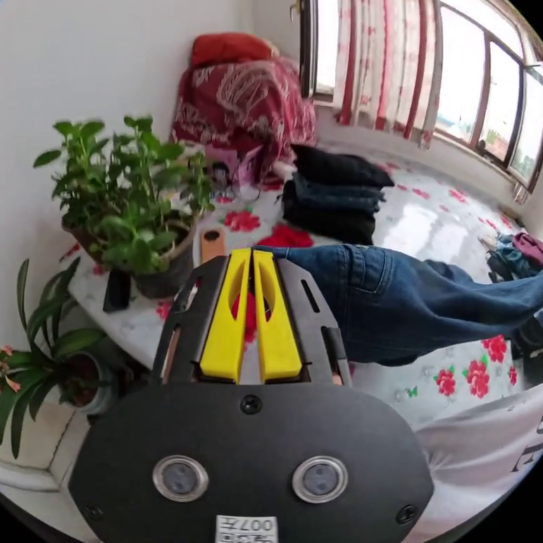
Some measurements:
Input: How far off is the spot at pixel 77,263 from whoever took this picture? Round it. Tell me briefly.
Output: It's about 60 cm away.
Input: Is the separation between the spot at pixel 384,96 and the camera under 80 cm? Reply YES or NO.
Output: NO
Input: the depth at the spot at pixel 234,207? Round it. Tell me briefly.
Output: 87 cm.
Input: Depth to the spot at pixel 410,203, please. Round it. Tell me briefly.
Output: Approximately 105 cm.
